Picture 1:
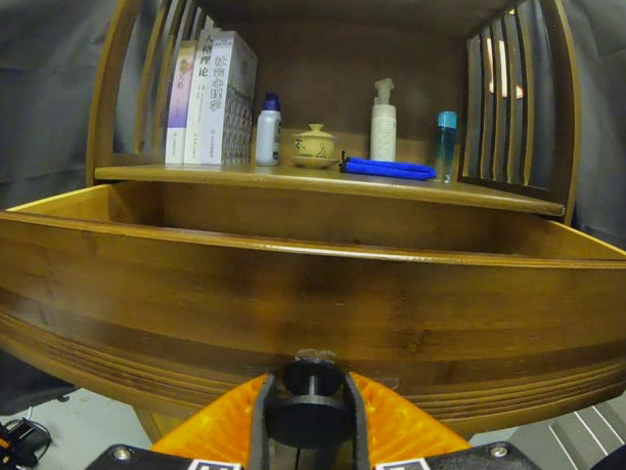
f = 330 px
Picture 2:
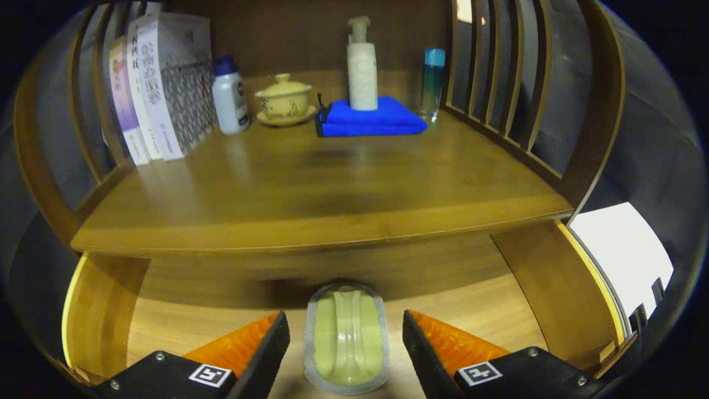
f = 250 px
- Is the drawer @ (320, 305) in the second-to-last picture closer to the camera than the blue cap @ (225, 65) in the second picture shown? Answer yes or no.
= yes
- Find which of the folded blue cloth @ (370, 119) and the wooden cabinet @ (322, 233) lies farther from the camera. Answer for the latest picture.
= folded blue cloth
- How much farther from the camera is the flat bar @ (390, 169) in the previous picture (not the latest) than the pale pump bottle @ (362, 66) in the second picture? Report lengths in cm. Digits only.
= 17.3
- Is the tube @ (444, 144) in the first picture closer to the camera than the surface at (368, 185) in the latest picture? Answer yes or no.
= no
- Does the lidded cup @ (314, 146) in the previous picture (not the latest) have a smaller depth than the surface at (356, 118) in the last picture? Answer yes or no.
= no
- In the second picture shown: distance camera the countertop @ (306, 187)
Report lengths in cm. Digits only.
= 20.4
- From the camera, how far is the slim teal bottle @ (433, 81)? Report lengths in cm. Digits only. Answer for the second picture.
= 32.8
